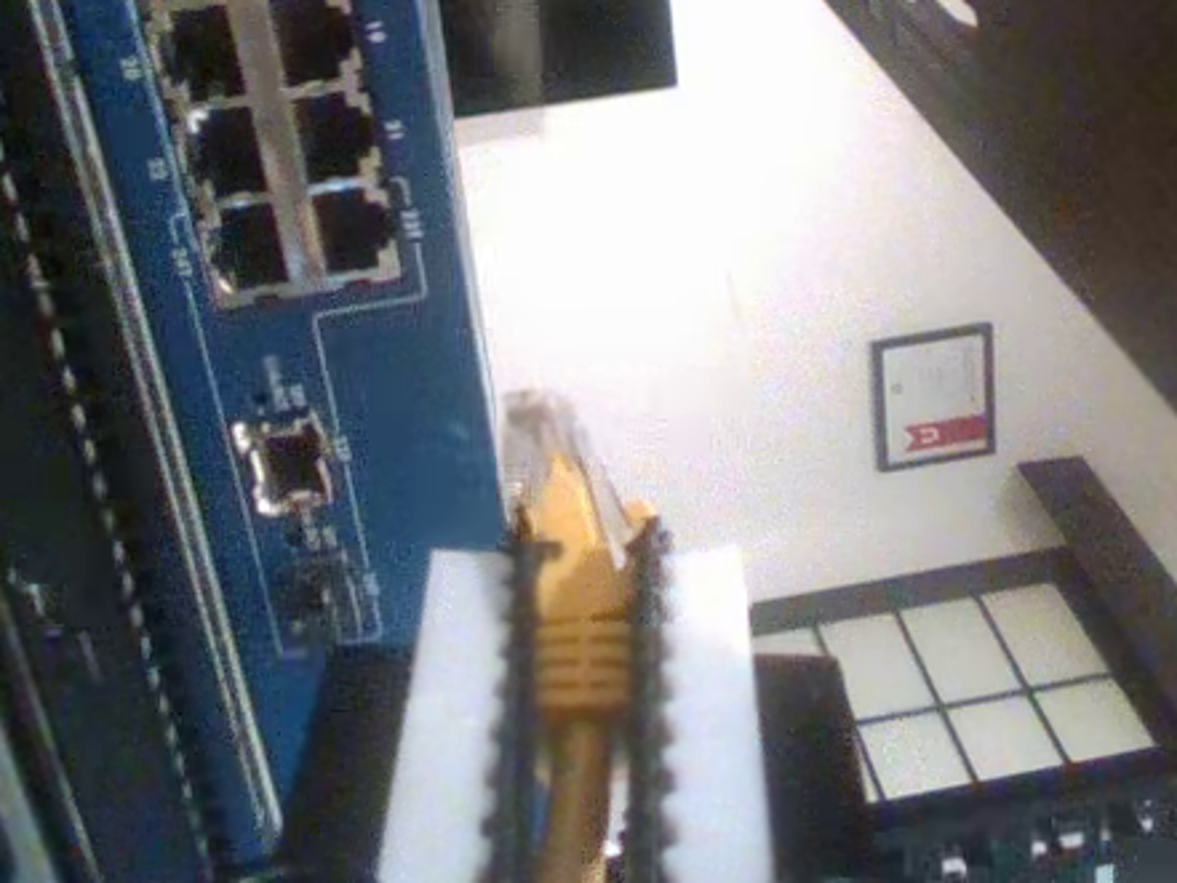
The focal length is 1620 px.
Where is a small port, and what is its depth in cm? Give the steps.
Pixel: (334, 129)
Edges: (328, 94), (345, 177)
Span in the image = sqrt((345 - 328)**2 + (177 - 94)**2) = 85 px
True span ~ 1.2 cm
Depth = focal length * true span / span in the image = 1620 * 1.2 / 85 = 22.9 cm
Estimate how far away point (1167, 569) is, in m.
3.148
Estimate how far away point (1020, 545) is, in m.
3.267
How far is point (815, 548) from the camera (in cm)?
320.6
